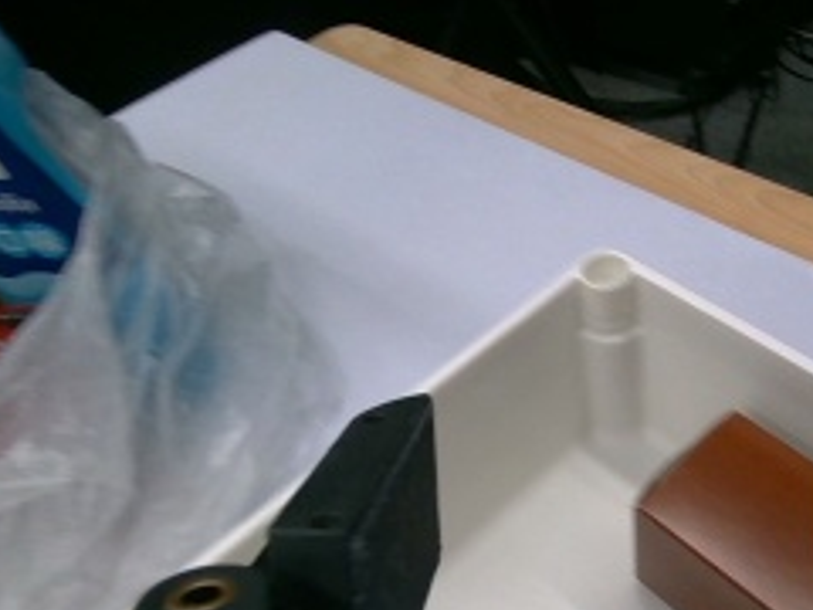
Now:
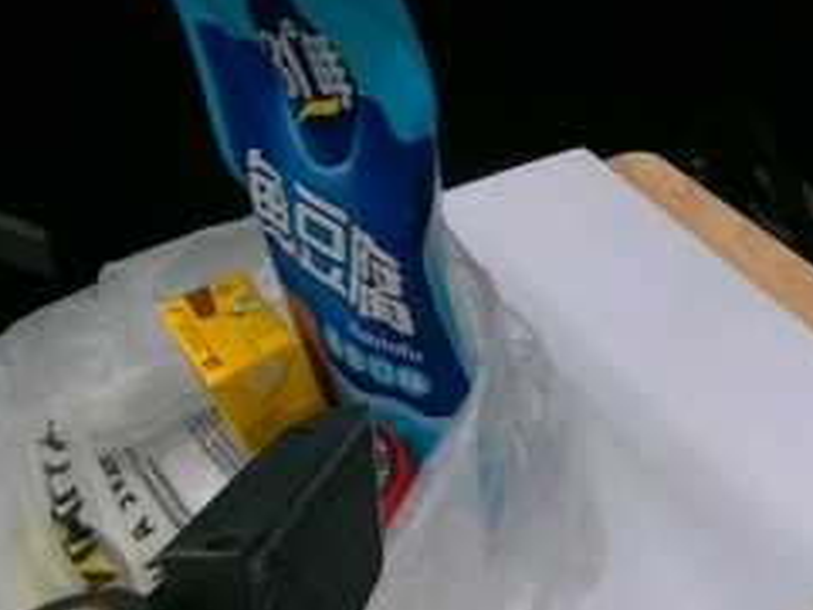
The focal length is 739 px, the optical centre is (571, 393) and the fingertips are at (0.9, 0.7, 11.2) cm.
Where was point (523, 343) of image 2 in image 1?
[197, 199]
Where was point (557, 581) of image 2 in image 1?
[285, 417]
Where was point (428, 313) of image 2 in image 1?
[1, 140]
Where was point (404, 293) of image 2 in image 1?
out of view
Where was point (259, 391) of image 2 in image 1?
out of view
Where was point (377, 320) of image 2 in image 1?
out of view
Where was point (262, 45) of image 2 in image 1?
out of view
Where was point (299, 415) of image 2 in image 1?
out of view
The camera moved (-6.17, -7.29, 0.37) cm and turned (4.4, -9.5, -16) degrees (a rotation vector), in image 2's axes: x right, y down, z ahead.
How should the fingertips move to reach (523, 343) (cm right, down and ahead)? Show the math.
Same point in image 1: (197, 199)
Lens distortion: small
Corrected for the turn = (197, 199) rotated by (-4.4, 9.5, 16) degrees = (398, 196)
Shift in y = 196 - 343 = -147 px
Pixels from centre = 196 - 393 = -197 px
Depth = (focal length * move down - pixels from centre * move ahead) / shift = (739 * (-7.29) - (-197) * 0.37) / (-147) = (-5387.31 - (-72.89)) / (-147) = -5314.42 / (-147) = 36.2 cm
Right of the camera = (x - centre x) * depth / focal length = (523 - 571) * 36.2 / 739 = -2.4 cm
Down from the camera = (y - centre y) * depth / focal length = (343 - 393) * 36.2 / 739 = -2.4 cm
Offset = (right, down, depth) - fingertips = (-2.4, -2.4, 36.2) - (0.9, 0.7, 11.2) = (-3.3, -3.1, 25.0) cm
Between the fingers? no
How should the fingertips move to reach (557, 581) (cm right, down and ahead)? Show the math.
Same point in image 1: (285, 417)
Lens distortion: small
Corrected for the turn = (285, 417) rotated by (-4.4, 9.5, 16) degrees = (413, 411)
Shift in y = 411 - 581 = -170 px
Pixels from centre = 411 - 393 = 18 px
Depth = (focal length * move down - pixels from centre * move ahead) / shift = (739 * (-7.29) - 18 * 0.37) / (-170) = (-5387.31 - 6.66) / (-170) = -5393.97 / (-170) = 31.7 cm
Right of the camera = (x - centre x) * depth / focal length = (557 - 571) * 31.7 / 739 = -0.6 cm
Down from the camera = (y - centre y) * depth / focal length = (581 - 393) * 31.7 / 739 = 8.1 cm
Offset = (right, down, depth) - fingertips = (-0.6, 8.1, 31.7) - (0.9, 0.7, 11.2) = (-1.5, 7.4, 20.5) cm
Between the fingers? no
